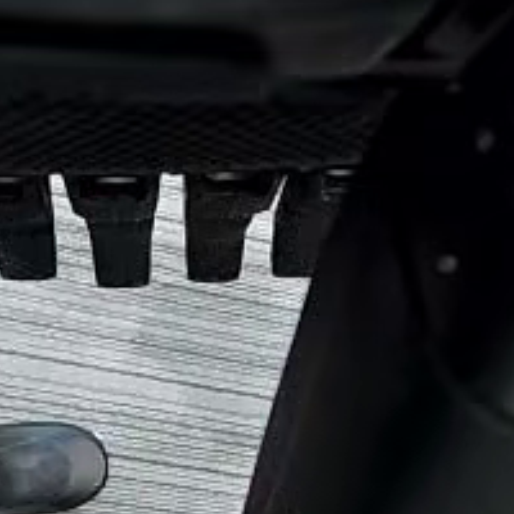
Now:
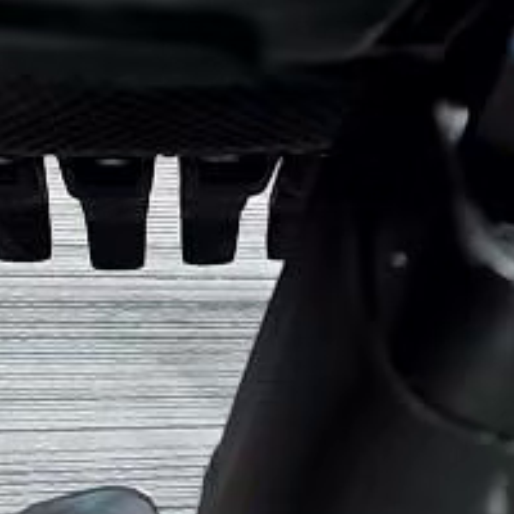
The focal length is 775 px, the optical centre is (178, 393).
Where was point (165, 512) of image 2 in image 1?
[118, 463]
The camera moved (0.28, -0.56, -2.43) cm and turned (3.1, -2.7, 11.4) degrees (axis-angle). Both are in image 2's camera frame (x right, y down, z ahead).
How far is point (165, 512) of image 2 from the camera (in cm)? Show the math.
Same point in image 1: (118, 463)
Lens distortion: small
With the camera's turn undone = (118, 463) rotated by (-3.1, 2.7, -11.4) degrees = (173, 512)
Shift in x = 173 - 165 = 8 px, too small to triangulate
Depth ~ 59.9 cm
